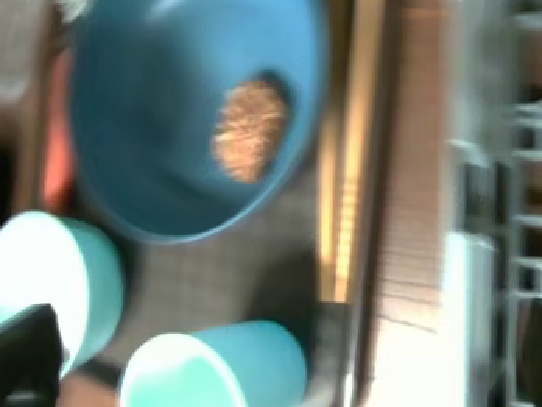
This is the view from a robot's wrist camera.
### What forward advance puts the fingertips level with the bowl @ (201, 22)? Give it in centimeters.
29.4 cm.

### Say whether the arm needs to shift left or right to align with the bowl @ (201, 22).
Left.

